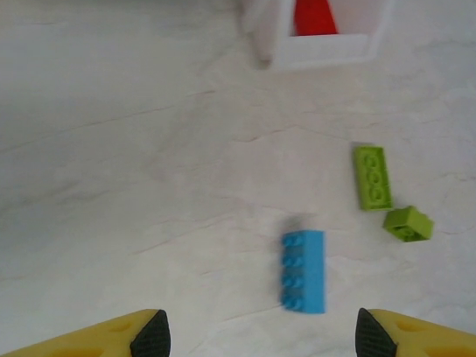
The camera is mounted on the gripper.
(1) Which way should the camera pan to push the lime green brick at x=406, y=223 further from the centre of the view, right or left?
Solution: left
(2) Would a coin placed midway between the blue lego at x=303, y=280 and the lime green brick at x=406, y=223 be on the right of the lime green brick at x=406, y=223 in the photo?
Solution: no
